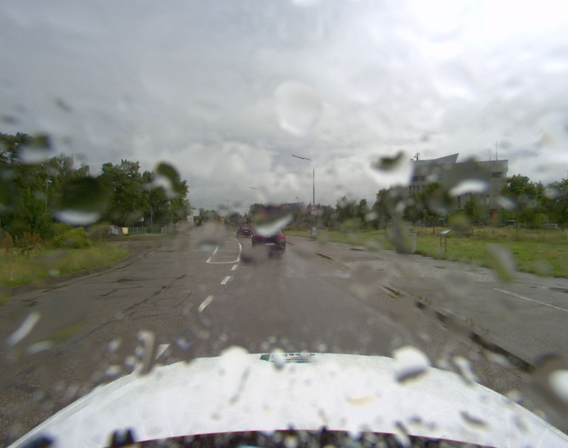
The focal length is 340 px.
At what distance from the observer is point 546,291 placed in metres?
6.66

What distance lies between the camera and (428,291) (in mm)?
6892

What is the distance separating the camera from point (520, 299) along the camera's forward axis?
5922 millimetres

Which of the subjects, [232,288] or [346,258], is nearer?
[232,288]

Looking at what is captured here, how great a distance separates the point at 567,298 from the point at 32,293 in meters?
11.5

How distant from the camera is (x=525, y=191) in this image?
1073 inches

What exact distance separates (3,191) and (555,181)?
85848 mm

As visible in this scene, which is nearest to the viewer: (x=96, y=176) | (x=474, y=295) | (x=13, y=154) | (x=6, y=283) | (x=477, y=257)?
(x=474, y=295)

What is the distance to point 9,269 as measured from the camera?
10324 mm

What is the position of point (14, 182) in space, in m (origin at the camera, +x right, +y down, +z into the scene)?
(-52.41, -8.05, 65.28)

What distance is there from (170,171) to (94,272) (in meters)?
69.3

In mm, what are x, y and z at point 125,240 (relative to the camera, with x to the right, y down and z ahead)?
(-18343, 1898, 38980)

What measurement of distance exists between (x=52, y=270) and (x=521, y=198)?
31.8m

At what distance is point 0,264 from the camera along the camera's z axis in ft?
35.5

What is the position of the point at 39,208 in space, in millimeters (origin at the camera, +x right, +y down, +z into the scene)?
(-15484, -993, 21300)

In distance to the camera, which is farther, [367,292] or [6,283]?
[6,283]

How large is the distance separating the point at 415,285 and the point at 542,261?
22.7ft

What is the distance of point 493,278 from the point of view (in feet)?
27.5

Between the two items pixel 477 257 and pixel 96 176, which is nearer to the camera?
pixel 477 257

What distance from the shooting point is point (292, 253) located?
55.6ft

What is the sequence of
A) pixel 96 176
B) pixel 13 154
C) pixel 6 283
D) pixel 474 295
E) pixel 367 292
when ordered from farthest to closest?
pixel 13 154 → pixel 96 176 → pixel 6 283 → pixel 367 292 → pixel 474 295

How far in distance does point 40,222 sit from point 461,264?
23.7m

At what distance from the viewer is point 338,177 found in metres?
35.4
